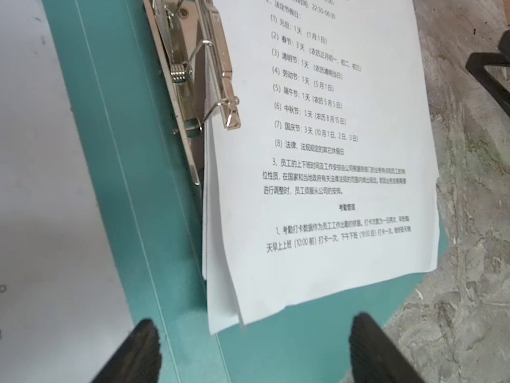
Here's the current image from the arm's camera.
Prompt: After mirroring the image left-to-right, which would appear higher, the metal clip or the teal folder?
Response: the metal clip

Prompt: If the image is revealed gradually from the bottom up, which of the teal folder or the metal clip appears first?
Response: the teal folder

